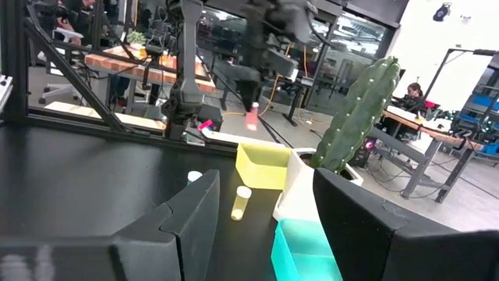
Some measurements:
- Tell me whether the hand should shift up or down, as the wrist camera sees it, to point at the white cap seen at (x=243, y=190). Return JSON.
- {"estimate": "down"}
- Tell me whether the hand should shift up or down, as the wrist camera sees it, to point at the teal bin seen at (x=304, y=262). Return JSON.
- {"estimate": "down"}
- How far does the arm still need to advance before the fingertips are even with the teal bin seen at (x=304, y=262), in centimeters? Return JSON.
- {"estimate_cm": 22.5}
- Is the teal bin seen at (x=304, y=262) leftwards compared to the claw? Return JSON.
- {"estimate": false}
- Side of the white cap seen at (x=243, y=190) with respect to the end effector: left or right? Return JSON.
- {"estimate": "left"}
